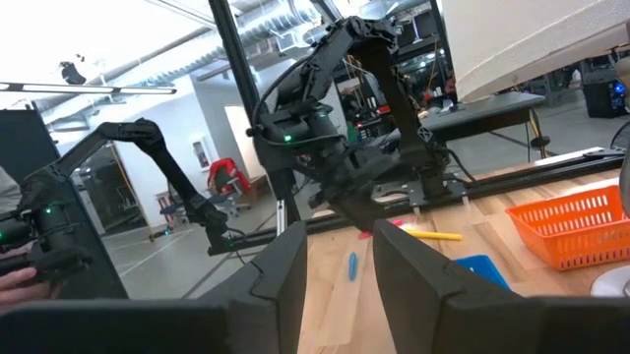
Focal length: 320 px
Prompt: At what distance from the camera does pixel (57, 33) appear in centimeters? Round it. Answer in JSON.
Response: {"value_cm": 347}

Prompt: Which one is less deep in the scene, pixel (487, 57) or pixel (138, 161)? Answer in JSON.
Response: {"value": "pixel (487, 57)"}

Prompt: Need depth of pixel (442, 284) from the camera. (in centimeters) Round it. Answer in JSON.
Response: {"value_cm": 7}

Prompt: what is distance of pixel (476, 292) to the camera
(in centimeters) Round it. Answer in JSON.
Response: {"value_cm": 6}

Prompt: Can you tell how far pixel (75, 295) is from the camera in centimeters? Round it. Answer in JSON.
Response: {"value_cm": 191}

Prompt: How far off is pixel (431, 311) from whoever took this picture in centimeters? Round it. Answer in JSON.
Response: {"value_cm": 7}

